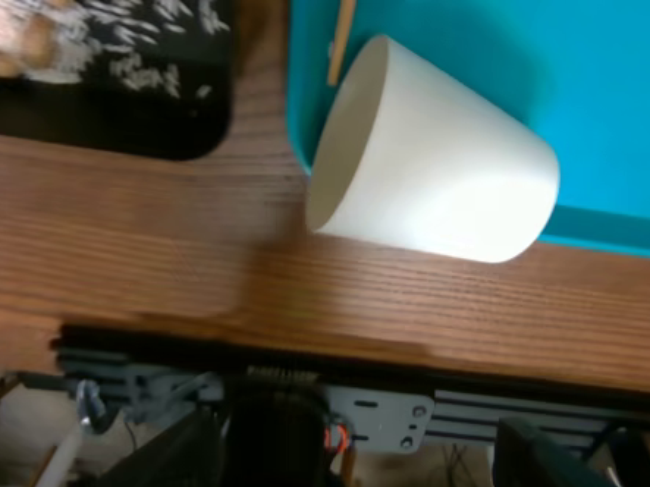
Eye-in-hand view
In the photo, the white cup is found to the right of the gripper.
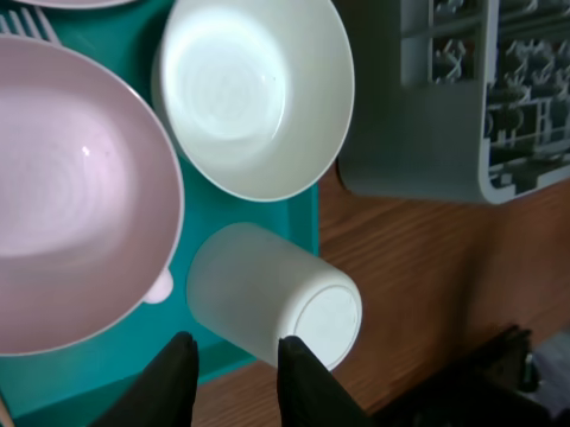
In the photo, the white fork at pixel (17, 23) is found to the left of the gripper.
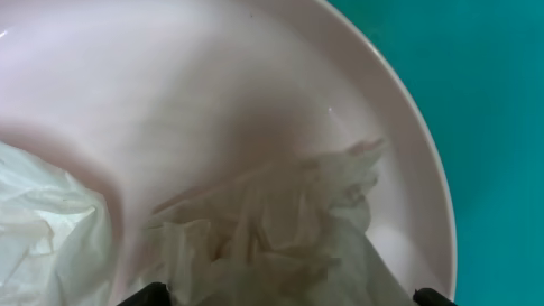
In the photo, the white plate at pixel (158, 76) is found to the left of the gripper.
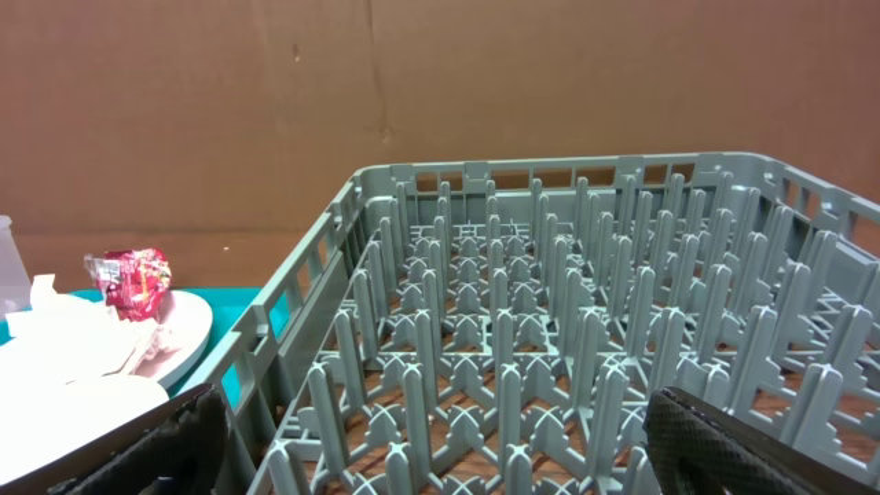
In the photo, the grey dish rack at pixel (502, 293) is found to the right of the gripper.
